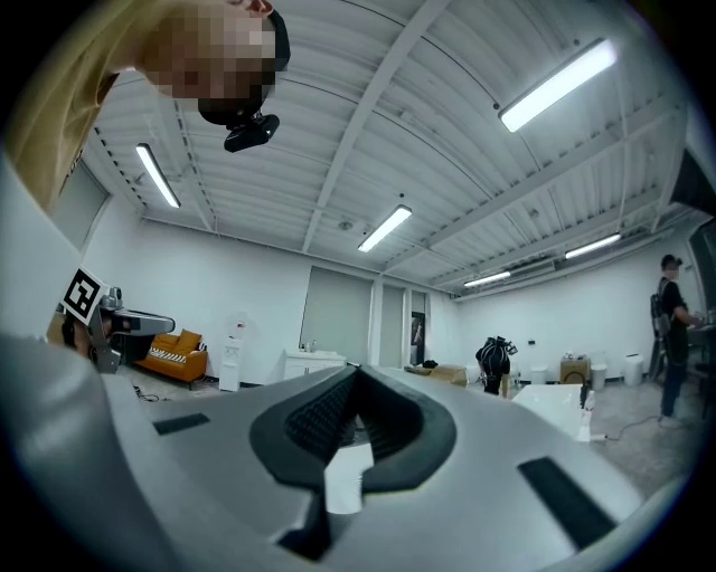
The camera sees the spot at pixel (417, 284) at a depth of 172.2 inches.
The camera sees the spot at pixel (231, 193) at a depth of 75.5 inches.
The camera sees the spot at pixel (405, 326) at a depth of 154.8 inches.
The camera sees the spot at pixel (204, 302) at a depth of 94.9 inches.
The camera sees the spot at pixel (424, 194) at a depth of 71.6 inches.
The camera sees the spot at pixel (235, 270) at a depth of 108.5 inches.
